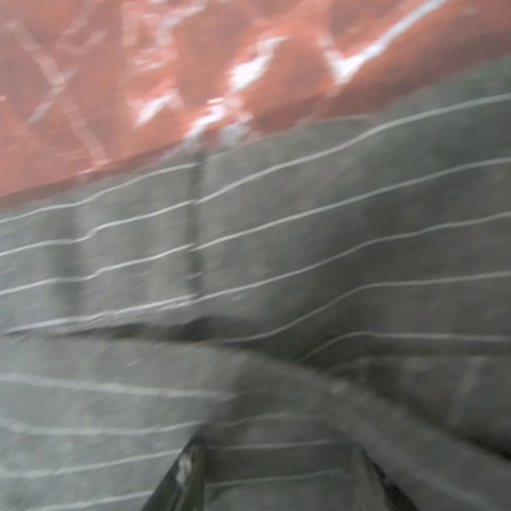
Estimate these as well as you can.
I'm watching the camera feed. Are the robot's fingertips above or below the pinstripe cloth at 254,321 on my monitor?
below
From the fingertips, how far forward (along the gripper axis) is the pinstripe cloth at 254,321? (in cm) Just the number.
1.5
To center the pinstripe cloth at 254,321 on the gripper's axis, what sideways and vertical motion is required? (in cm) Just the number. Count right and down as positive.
[-0.4, -3.3]
